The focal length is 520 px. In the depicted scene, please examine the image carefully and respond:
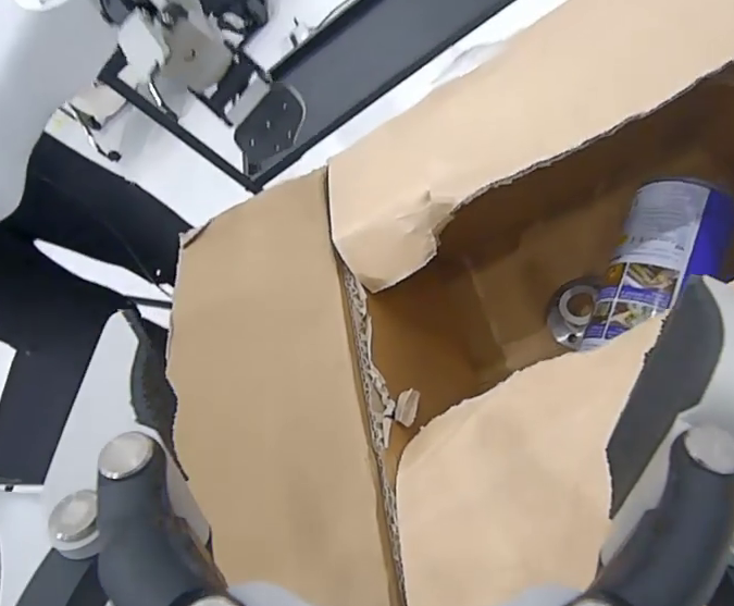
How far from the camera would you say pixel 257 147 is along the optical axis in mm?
391

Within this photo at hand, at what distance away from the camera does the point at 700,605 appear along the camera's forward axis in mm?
61

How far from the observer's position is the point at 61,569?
0.08 m

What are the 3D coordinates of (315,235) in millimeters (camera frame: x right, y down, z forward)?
(-34, -35, 322)

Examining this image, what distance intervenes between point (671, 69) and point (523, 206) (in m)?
0.18

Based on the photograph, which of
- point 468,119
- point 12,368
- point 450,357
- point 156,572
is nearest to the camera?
point 156,572

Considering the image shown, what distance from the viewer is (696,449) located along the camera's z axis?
7.0cm

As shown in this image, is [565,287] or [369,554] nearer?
[369,554]

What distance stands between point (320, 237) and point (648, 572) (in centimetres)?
27.3

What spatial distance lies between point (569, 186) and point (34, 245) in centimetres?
82.0

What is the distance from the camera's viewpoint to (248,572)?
242 millimetres

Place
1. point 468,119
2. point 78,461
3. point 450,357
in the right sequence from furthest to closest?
point 450,357
point 468,119
point 78,461

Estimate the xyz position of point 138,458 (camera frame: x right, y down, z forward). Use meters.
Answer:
(-0.034, 0.024, 0.082)

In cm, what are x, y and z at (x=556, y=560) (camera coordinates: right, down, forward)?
(6.3, 8.9, 17.7)

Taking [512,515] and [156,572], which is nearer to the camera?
[156,572]

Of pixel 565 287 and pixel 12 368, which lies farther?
pixel 12 368

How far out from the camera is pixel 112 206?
90.5cm

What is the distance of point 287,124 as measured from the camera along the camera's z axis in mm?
383

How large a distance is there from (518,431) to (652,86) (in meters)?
0.16

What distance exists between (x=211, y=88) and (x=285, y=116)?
0.06 metres

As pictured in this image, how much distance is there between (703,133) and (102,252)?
0.91m

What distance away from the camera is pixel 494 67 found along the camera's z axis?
28.0cm

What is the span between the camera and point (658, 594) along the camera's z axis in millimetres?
61
